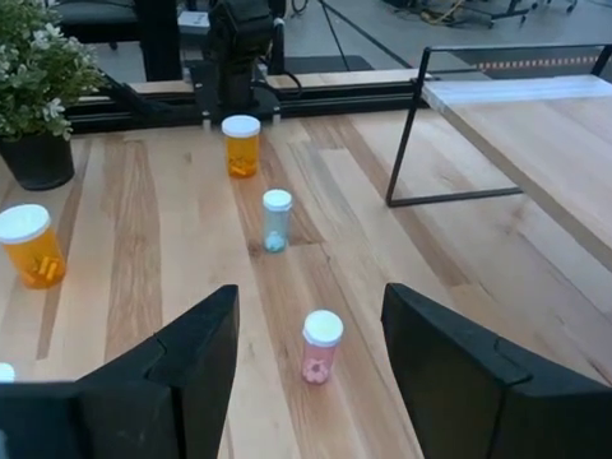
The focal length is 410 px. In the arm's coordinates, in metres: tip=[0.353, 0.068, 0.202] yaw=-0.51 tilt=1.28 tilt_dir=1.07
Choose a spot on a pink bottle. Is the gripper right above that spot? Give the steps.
Pink bottle: pixel (321, 347)
Spot straight below the gripper: below the picture
Offset right in the picture ≈ 0.019 m
Offset up in the picture ≈ 0.097 m
Picture right, in the arm's axes = (cos(yaw), sin(yaw)) = (cos(-0.51), sin(-0.51)) = (0.873, -0.488)
Picture up, in the arm's axes = (-sin(yaw), cos(yaw)) = (0.488, 0.873)
Move = offset right · picture right + offset up · picture up = 0.019 · (0.873, -0.488) + 0.097 · (0.488, 0.873) = (0.064, 0.075) m
Target = tip + move = (0.353, 0.068) + (0.064, 0.075) = (0.417, 0.143) m
Distance to move = √(0.064² + 0.075²) = 0.099 m
Lined up (within 0.02 m)? 0.099 ≥ 0.02, so no
